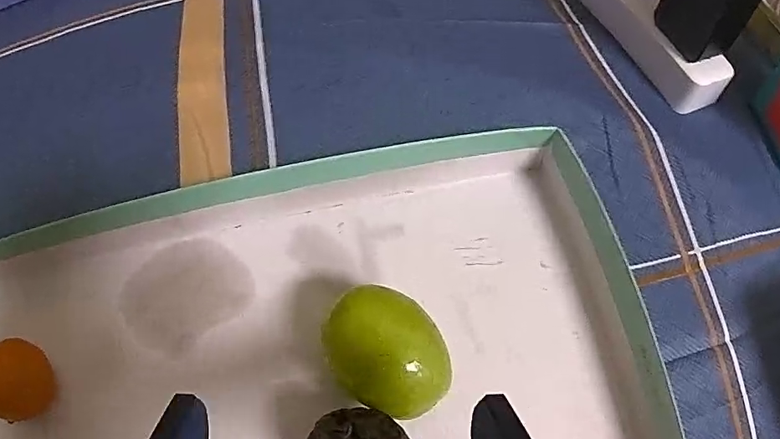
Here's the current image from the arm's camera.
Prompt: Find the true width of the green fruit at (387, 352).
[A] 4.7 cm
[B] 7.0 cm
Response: A

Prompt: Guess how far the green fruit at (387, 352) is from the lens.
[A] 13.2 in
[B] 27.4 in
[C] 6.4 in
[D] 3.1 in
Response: C

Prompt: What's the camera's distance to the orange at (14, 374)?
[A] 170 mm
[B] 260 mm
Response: A

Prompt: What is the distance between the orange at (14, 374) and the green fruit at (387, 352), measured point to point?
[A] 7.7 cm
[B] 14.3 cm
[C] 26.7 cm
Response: B

